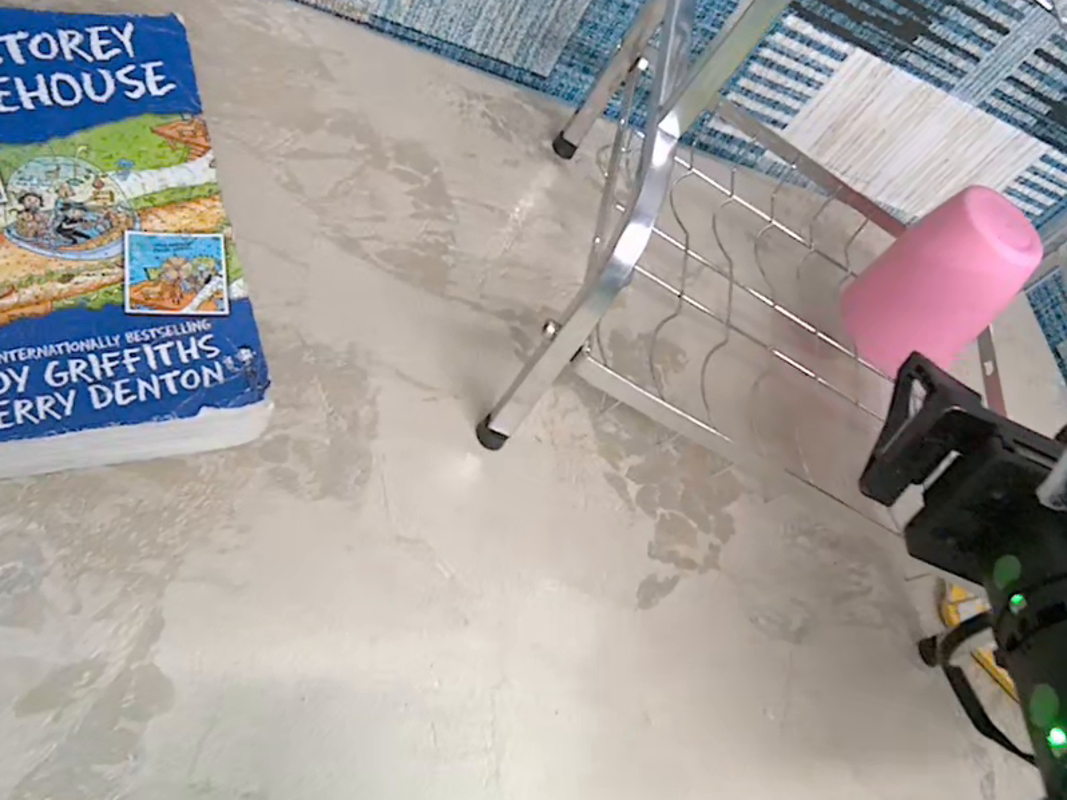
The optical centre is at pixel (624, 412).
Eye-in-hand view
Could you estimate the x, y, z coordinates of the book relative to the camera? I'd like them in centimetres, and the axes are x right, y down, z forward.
[-19.4, -2.3, 33.9]
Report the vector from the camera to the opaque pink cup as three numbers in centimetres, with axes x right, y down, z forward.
[21.7, -6.4, 53.0]
